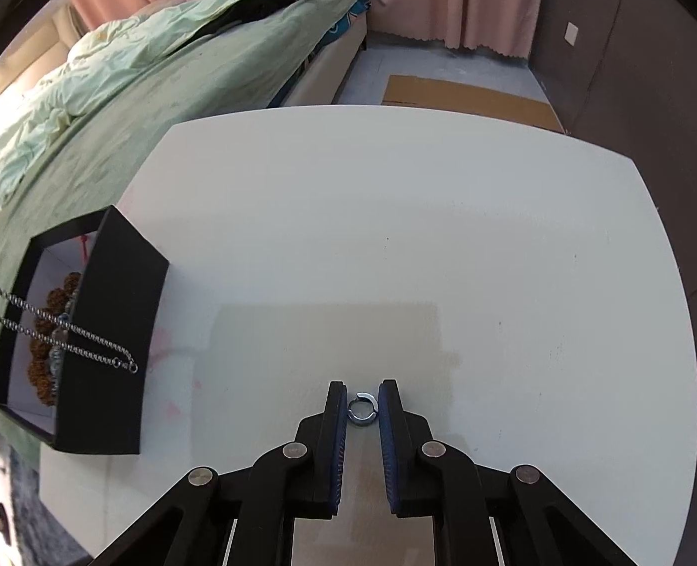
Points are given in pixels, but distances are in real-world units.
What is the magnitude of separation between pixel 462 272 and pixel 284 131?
16.7 cm

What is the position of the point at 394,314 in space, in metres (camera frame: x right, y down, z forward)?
(0.021, 0.014, 0.140)

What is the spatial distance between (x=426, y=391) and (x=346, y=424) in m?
0.04

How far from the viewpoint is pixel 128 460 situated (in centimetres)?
11.6

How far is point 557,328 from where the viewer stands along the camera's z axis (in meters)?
0.13

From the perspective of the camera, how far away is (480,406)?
0.380 ft

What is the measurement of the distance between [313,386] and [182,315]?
85 mm

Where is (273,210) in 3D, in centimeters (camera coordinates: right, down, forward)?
(-4.5, -4.4, 17.7)

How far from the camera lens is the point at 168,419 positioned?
12.6cm

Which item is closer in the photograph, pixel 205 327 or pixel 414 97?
pixel 205 327

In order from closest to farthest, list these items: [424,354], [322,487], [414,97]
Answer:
[322,487], [424,354], [414,97]

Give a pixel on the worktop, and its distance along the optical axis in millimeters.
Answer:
(406, 219), 163 millimeters

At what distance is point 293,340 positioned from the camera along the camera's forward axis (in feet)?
0.46

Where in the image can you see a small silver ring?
(362, 409)

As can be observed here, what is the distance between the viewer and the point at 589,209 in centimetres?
15.3

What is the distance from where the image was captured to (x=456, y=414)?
116mm

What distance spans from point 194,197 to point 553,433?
254 mm

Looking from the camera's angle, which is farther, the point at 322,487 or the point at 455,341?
the point at 455,341

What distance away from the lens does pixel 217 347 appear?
0.466 ft
